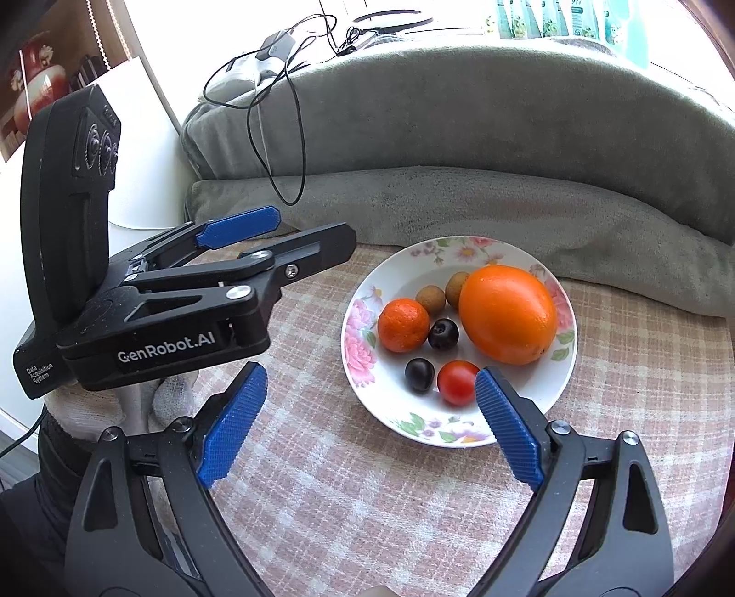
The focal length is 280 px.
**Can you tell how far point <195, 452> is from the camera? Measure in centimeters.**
Point <195, 452> appears at a camera distance of 6.0 centimeters.

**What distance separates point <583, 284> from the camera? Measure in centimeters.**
Relative to the camera, point <583, 284> sits at a depth of 21.4 centimeters.

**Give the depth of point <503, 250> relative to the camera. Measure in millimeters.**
The depth of point <503, 250> is 226 millimeters.

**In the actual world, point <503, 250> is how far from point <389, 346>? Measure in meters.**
The segment joining point <503, 250> and point <389, 346> has a length of 0.129 meters.

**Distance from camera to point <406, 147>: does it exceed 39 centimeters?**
Nope

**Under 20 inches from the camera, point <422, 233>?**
Yep

